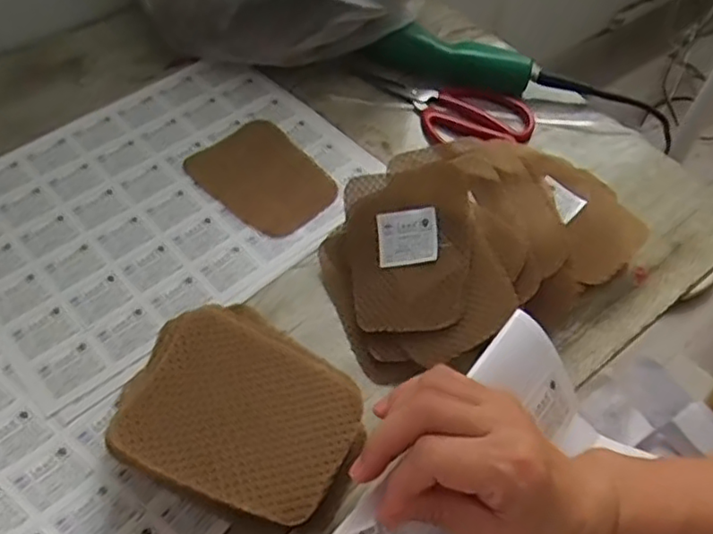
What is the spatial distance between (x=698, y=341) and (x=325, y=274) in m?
0.909

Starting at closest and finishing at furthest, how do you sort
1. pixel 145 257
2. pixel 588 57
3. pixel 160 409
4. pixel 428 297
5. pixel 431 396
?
pixel 431 396 < pixel 160 409 < pixel 428 297 < pixel 145 257 < pixel 588 57

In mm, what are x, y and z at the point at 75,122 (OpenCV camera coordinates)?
(-270, -139, 619)

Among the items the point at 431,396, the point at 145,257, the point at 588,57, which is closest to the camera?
the point at 431,396

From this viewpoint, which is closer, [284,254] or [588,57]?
[284,254]

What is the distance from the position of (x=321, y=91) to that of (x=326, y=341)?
0.959ft

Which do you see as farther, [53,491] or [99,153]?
[99,153]

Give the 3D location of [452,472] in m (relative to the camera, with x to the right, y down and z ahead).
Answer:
(0.044, 0.094, 0.293)

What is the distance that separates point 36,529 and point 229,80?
1.467ft

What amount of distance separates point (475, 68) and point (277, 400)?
16.52 inches

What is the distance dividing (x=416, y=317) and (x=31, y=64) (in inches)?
19.41

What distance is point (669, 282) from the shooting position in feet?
1.739

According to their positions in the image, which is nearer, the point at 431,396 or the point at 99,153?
the point at 431,396

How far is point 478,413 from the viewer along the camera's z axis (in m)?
0.313

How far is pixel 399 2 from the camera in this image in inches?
24.29

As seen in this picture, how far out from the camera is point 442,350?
445 millimetres

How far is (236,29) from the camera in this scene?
24.25 inches

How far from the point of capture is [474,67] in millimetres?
642

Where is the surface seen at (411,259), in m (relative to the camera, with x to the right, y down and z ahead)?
(0.040, -0.006, 0.473)

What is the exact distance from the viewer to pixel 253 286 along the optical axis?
0.513 metres

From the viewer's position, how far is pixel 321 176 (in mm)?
583

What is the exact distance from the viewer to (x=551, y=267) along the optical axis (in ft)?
1.544

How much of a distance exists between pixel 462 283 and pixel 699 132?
1323mm
